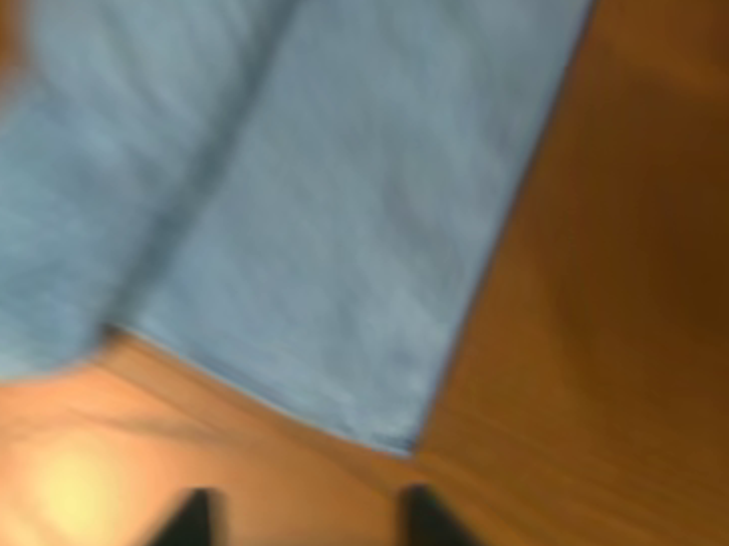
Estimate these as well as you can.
If the hand keeps moving straight where it points, how far until the fingertips are level with the cloth at pixel <252, 215> in metres? Format: JSON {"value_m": 0.162}
Left/right offset of the cloth at pixel <252, 215> with respect to the end effector in metres? Format: JSON Positive means left. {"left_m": 0.019}
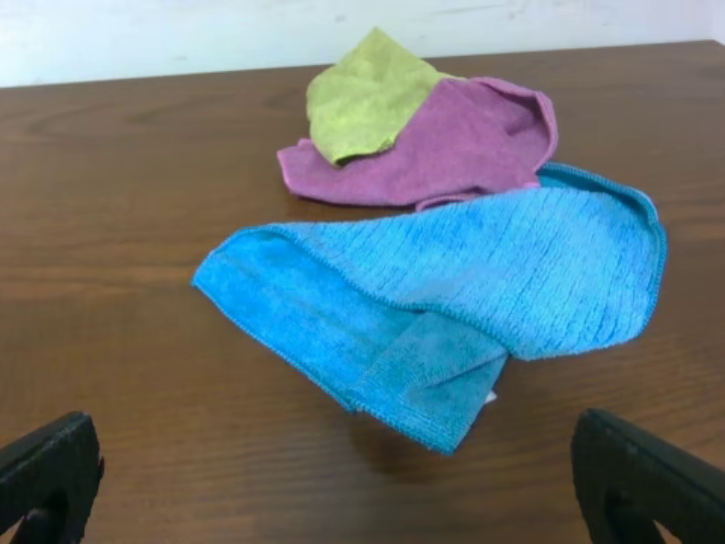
If the hand keeps moving straight where it points, how far until the fingertips are level with the purple cloth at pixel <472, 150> in metres? Format: JSON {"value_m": 0.270}
Left/right offset of the purple cloth with respect to the end effector in metres? Format: JSON Use signs: + is left. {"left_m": -0.097}
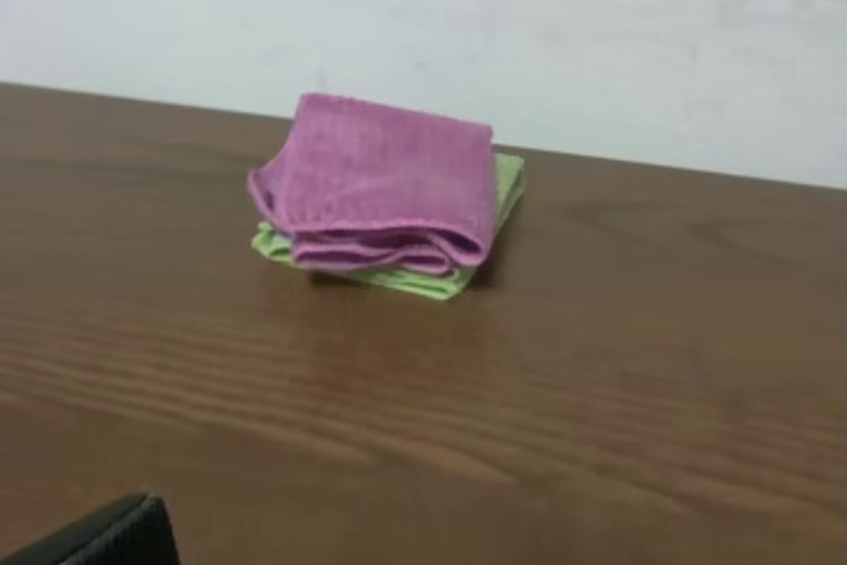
If the hand keeps moving straight where it points, how far until the fingertips are level with the yellow-green cloth at pixel <400, 276> in metres? Format: JSON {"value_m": 0.320}
Left/right offset of the purple cloth at pixel <379, 183> with respect to the end effector in metres? Format: JSON Use signs: + is left. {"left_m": 0.080}
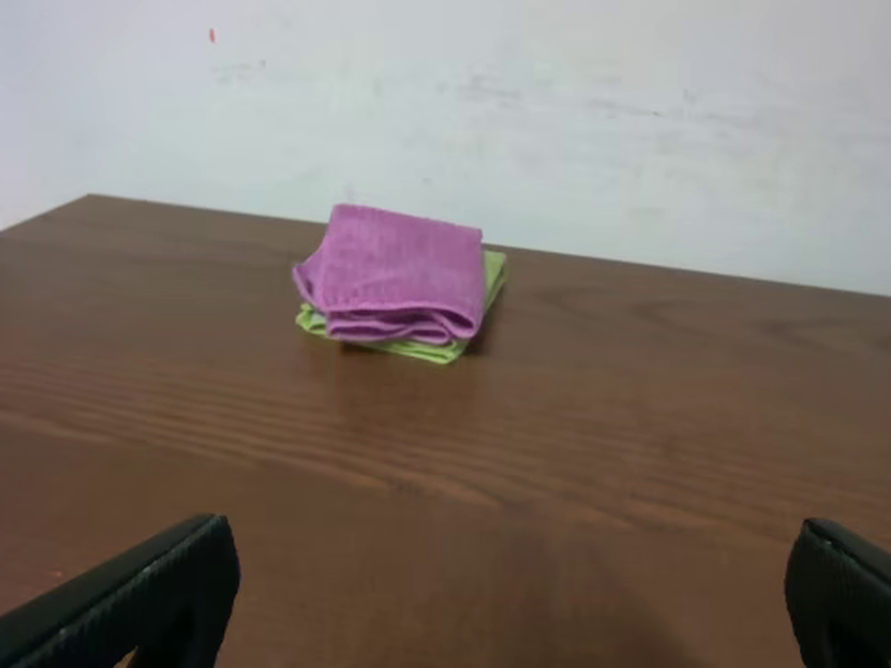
If the hand keeps moving straight where it points, how far until the fingertips are level with the purple cloth at pixel <394, 275> in metres? Format: JSON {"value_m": 0.329}
Left/right offset of the yellow-green cloth at pixel <439, 353> with respect to the end effector in metres? Format: JSON Count left as positive. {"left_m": 0.050}
